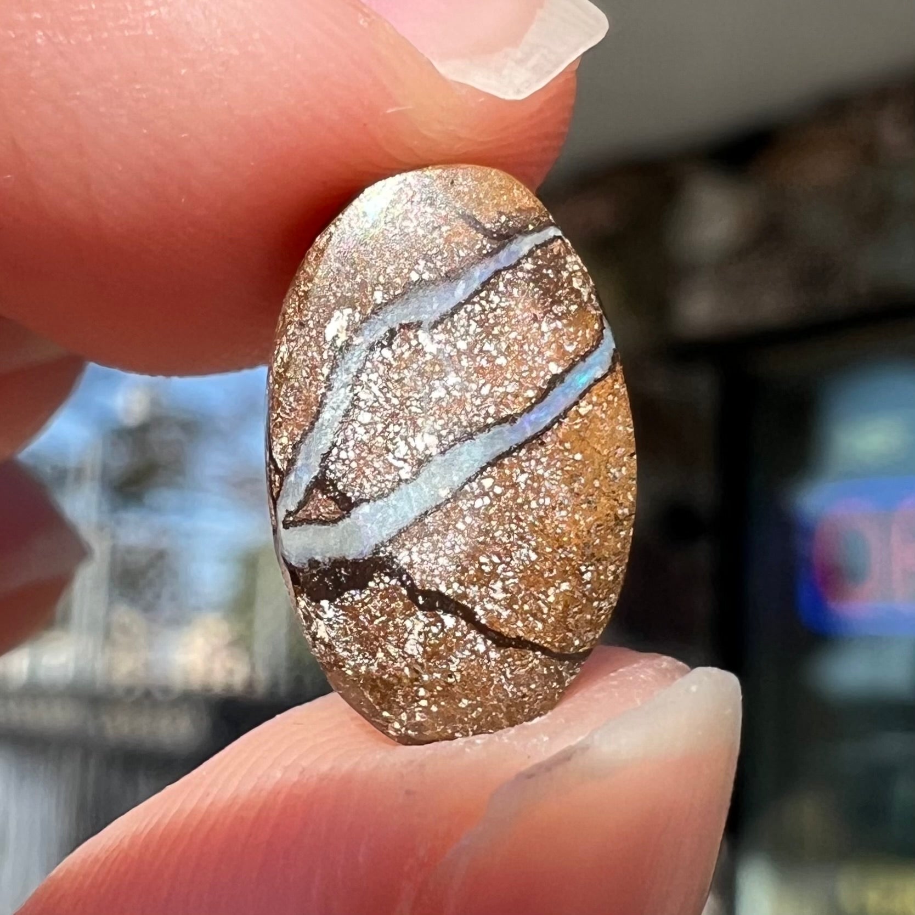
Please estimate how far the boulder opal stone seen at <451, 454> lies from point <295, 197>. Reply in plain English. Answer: About 12 millimetres.
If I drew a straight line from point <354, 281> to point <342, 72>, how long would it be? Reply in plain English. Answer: Straight line: 8 millimetres.
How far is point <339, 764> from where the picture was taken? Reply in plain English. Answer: Close to 48 millimetres.
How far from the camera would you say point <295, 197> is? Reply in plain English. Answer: It's about 50 millimetres away.
